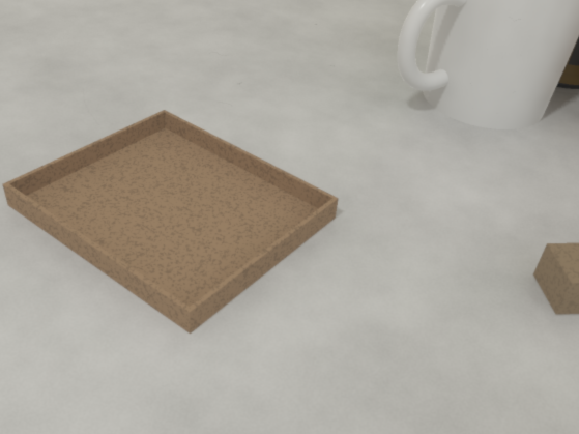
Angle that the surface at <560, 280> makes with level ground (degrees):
90°
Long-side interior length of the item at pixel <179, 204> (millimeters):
108 millimetres
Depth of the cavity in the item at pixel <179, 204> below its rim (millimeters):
10 millimetres
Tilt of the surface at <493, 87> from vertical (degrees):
3°
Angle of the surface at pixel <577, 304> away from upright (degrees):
0°
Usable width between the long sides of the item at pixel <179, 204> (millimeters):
90 millimetres
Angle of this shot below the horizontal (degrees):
38°
